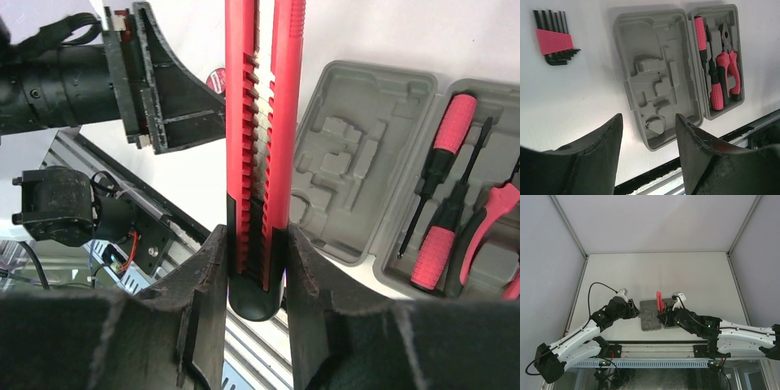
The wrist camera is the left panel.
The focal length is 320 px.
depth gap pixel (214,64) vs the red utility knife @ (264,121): 37 cm.
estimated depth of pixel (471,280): 26 cm.
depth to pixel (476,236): 26 cm.
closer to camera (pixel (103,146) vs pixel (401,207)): Pixel (401,207).
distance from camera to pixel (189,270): 9 cm.
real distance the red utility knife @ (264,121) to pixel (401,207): 23 cm.
